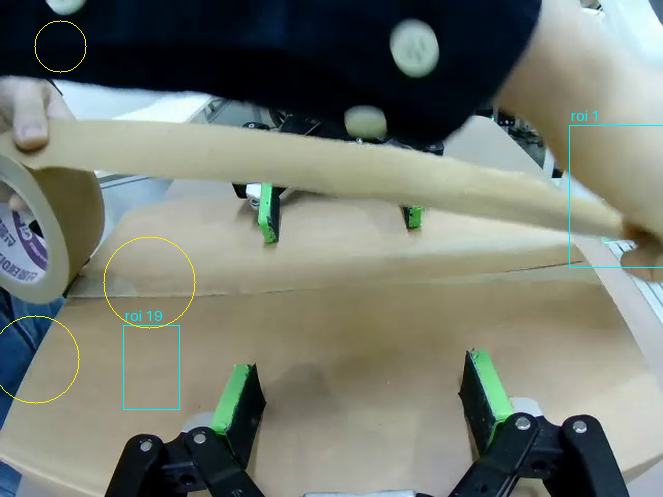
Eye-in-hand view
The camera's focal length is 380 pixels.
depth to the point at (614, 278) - 310 millimetres
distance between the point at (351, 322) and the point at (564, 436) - 125 millimetres
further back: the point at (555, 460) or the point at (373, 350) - the point at (373, 350)
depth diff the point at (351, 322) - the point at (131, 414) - 50 millimetres
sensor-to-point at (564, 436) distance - 85 millimetres
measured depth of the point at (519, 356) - 163 millimetres
